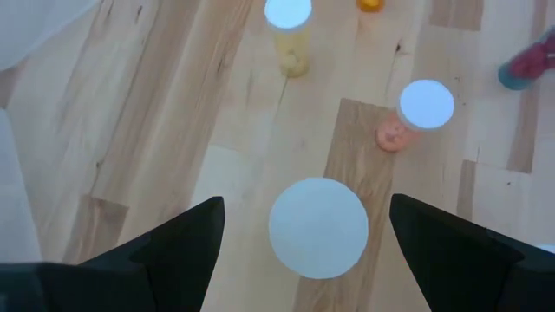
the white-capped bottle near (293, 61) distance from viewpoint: 7.6 in.
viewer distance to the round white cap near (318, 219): 5.0 in.
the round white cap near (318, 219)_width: 1.8 in.
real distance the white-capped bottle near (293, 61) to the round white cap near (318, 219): 4.6 in.
